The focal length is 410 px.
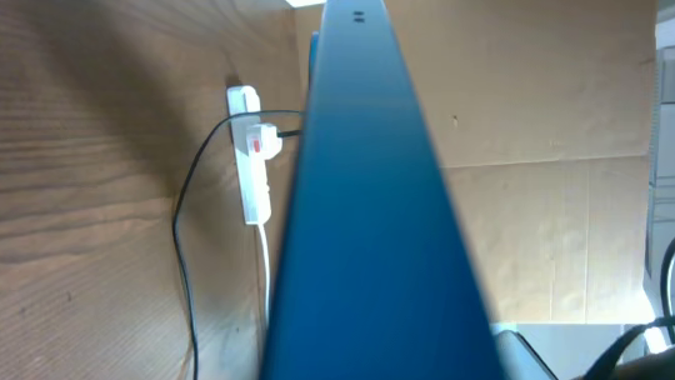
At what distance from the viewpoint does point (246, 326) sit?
0.60m

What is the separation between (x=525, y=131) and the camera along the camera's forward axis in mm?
891

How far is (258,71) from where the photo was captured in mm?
713

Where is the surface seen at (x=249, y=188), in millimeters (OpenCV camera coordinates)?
(-131, -3, 606)

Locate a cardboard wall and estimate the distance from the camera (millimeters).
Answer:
[539,158], 896 millimeters

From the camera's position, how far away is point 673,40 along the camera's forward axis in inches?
95.57

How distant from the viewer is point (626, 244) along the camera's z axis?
2.931 feet

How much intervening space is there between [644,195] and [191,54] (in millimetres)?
938

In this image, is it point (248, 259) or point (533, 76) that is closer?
point (248, 259)

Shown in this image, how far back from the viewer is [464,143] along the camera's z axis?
3.037 ft

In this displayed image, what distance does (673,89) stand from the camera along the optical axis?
2.53 metres

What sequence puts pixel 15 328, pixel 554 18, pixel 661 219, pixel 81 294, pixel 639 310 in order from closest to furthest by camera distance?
1. pixel 15 328
2. pixel 81 294
3. pixel 554 18
4. pixel 639 310
5. pixel 661 219

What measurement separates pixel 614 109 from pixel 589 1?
0.23m

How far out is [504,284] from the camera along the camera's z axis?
965 millimetres

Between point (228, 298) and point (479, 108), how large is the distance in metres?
0.67

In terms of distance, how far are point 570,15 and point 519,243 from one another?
49.9 centimetres

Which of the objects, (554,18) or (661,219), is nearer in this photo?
(554,18)

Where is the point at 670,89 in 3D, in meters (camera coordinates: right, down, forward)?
(2.119, -0.640, 2.538)
